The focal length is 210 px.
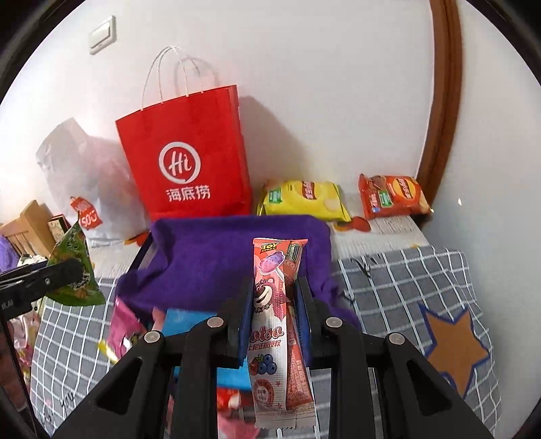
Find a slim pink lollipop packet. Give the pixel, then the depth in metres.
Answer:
[275,320], 0.093 metres

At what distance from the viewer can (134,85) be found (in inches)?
11.59

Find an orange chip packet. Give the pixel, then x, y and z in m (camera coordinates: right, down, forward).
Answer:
(392, 196), at (0.273, -0.079, 0.426)

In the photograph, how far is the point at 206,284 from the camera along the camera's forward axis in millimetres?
317

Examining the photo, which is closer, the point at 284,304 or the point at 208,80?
the point at 284,304

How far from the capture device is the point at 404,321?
24.4 cm

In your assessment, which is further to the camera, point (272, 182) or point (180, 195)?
point (272, 182)

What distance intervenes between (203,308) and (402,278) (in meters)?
0.327

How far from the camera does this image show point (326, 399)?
182 millimetres

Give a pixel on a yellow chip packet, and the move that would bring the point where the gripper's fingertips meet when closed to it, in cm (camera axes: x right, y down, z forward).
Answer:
[304,199], offset (6.0, -9.9, 29.2)

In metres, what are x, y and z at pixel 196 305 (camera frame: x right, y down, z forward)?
(-0.118, 0.113, 0.285)

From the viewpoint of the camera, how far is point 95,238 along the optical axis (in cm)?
38.0

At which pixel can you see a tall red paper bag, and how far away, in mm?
(184, 152), 321 mm

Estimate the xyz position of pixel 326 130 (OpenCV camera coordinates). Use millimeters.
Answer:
(114, -219, 412)

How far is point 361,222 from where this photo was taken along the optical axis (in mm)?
425

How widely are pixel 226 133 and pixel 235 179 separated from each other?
0.087 metres

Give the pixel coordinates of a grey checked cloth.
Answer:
[405,287]

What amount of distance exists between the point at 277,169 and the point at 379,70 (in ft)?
1.116

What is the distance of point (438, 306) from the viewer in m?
0.249

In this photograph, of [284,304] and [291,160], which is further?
[291,160]

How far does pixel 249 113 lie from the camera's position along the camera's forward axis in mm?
385

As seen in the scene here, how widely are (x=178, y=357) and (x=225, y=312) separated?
0.099ft
